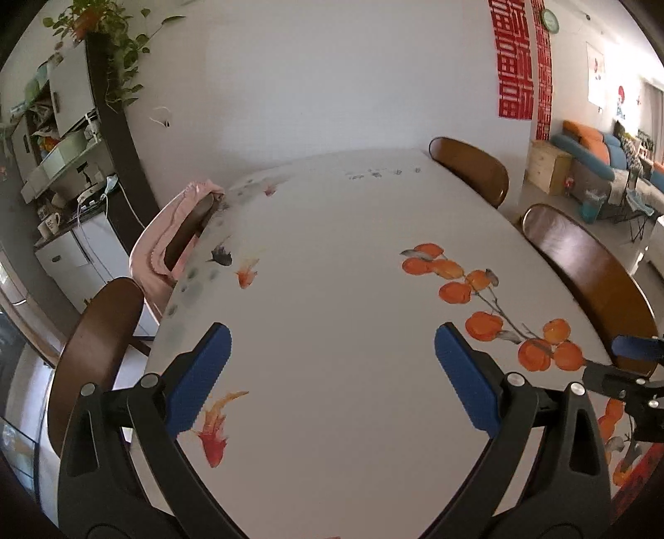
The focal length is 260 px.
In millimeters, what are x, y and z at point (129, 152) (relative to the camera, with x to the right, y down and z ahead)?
(-902, -474, 786)

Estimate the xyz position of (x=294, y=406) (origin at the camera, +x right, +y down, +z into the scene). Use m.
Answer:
(-0.048, 0.182, 0.277)

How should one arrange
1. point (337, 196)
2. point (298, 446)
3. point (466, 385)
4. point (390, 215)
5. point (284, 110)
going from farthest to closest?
point (284, 110) → point (337, 196) → point (390, 215) → point (298, 446) → point (466, 385)

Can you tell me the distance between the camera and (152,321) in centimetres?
108.3

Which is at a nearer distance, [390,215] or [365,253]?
[365,253]

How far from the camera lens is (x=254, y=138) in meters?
0.919

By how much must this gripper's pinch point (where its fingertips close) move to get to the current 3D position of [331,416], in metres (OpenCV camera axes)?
(-0.002, 0.150, 0.133)

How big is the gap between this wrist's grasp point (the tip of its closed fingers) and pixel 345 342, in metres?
0.228

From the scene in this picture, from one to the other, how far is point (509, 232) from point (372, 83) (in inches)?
29.78

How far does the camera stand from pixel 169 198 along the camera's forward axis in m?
1.023

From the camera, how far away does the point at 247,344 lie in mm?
359

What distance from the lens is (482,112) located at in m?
0.888

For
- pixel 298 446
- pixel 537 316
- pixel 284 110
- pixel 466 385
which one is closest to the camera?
pixel 466 385

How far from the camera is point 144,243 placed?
0.521 meters

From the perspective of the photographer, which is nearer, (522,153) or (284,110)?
(284,110)

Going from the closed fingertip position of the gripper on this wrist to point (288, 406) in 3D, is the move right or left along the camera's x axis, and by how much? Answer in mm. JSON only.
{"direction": "left", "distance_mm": 55}

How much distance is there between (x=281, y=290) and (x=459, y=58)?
3.759ft

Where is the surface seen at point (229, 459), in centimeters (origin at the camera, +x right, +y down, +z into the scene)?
(-12.7, 24.3, 22.1)

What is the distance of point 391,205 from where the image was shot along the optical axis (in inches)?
24.10

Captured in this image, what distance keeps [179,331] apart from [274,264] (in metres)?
0.227

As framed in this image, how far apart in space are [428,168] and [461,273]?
49.7 centimetres

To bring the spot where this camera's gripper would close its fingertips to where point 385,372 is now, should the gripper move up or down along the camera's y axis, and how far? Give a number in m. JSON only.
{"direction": "down", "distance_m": 0.109}

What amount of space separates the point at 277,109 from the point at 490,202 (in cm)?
82.0

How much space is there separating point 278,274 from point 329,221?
0.626 ft

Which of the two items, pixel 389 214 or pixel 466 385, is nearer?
pixel 466 385

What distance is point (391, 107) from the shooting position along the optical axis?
884mm

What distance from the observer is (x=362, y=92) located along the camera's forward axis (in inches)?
33.15
